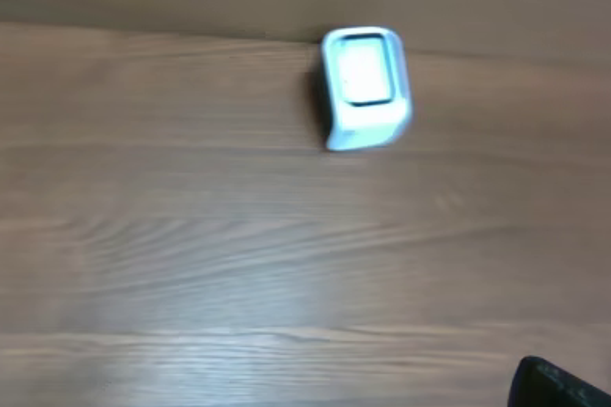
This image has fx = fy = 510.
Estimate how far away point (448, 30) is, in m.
0.675
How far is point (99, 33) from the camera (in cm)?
63.8
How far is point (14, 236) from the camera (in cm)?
52.4
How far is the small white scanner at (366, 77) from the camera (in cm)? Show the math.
True size ≈ 13.8 cm
Edges: (364, 26), (370, 146)
Size in the image = √((370 - 364)² + (146 - 26)²) = 120 px
Distance from the camera = focal length · true size / size in the image = 510 · 13.8 / 120 = 58.6 cm
